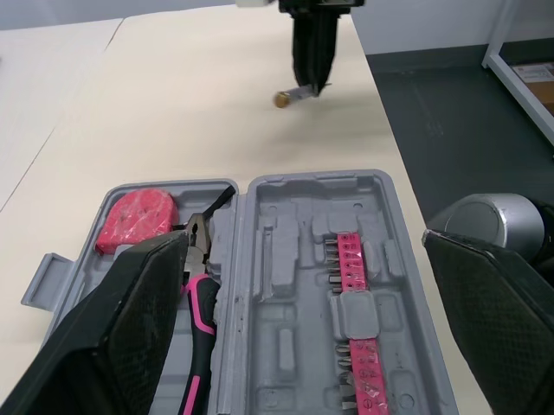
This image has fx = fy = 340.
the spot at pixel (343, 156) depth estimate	32.7 centimeters
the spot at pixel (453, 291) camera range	8.6 centimeters
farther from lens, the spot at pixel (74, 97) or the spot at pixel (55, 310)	the spot at pixel (74, 97)
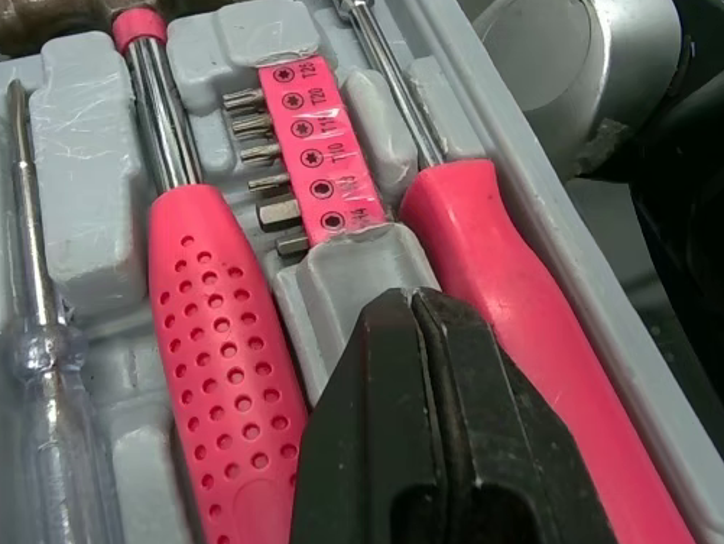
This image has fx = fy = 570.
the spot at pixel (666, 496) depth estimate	8.9 centimeters
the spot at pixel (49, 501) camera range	8.9 centimeters
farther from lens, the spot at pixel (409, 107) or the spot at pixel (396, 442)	the spot at pixel (409, 107)
